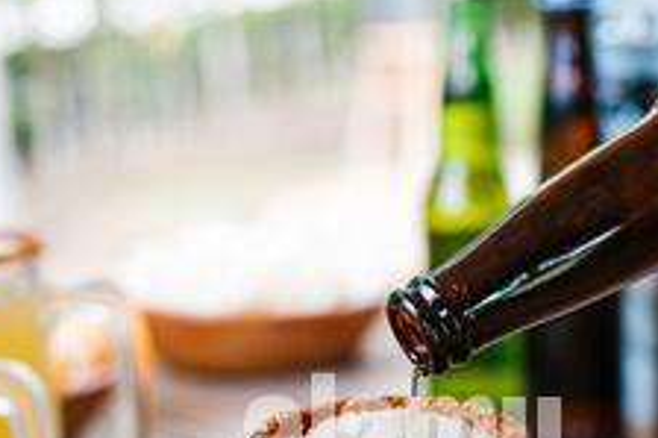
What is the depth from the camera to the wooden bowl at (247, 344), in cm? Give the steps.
Edge pixels: (146, 323), (378, 317)
Actual span across the view ≈ 19.6 cm
Span in the image = √((378 - 146)² + (323 - 317)²) = 232 px
Focal length ≈ 1840 px
Distance from the camera = focal length · actual span / span in the image = 1840 · 19.6 / 232 = 155.4 cm
